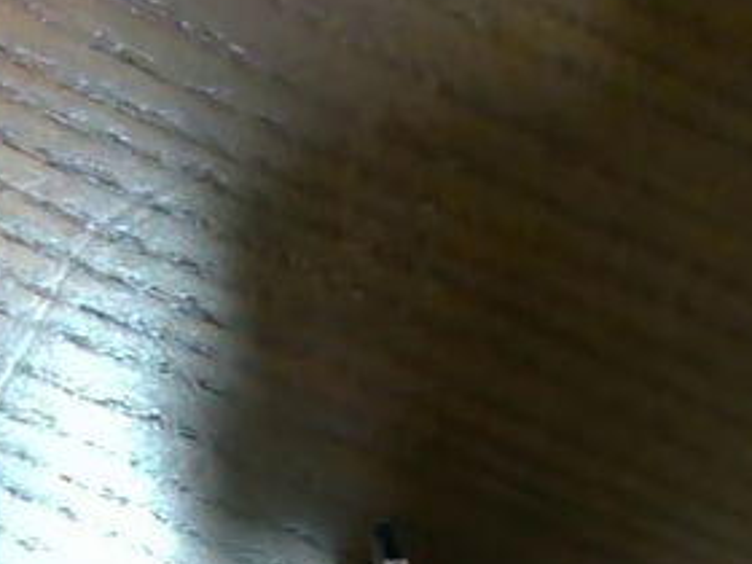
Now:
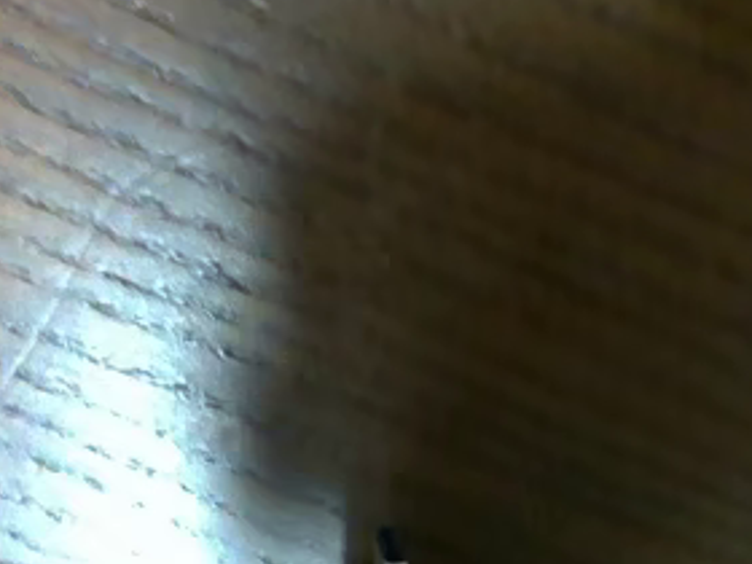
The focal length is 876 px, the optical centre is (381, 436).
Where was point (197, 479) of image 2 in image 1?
[169, 508]
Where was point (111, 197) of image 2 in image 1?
[88, 232]
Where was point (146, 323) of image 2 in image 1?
[121, 355]
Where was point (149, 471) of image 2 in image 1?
[122, 500]
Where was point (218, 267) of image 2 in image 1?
[193, 301]
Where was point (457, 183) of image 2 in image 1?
[428, 223]
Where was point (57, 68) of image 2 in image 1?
[37, 107]
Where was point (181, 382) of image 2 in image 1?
[155, 413]
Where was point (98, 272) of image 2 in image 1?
[73, 305]
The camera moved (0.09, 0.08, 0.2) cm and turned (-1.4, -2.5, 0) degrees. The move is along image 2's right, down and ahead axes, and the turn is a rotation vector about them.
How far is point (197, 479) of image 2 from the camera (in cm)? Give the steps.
Match in image 1: (169, 508)
Lens distortion: small
Without the rotation = (169, 508) rotated by (1.4, 2.5, 0) degrees = (209, 486)
Disparity in x = 209 − 197 = 12 px
Pixels from centre = 209 − 381 = -172 px
Depth = (focal length × move right − pixels from centre × move ahead) ÷ disparity = (876 × 0.09 − (-172) × 0.2) ÷ 12 = (78.84 − (-34.4)) ÷ 12 = 113.24 ÷ 12 = 9.4 cm
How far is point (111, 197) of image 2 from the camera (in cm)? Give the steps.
Match in image 1: (88, 232)
Lens distortion: small
Without the rotation = (88, 232) rotated by (1.4, 2.5, 0) degrees = (128, 212)
Disparity in x = 128 − 111 = 17 px
Pixels from centre = 128 − 381 = -253 px
Depth = (focal length × move right − pixels from centre × move ahead) ÷ disparity = (876 × 0.09 − (-253) × 0.2) ÷ 17 = (78.84 − (-50.6)) ÷ 17 = 129.44 ÷ 17 = 7.6 cm
